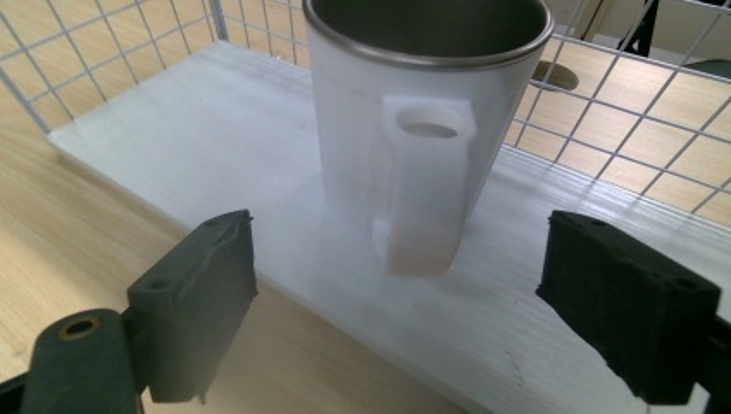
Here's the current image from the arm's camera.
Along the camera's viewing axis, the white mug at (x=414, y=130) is 11.9 cm out.
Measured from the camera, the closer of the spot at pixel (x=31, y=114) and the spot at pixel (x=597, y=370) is the spot at pixel (x=597, y=370).
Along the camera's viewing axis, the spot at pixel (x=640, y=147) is 26.3 cm out.
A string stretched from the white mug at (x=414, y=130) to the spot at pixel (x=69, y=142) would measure 23.2 cm.
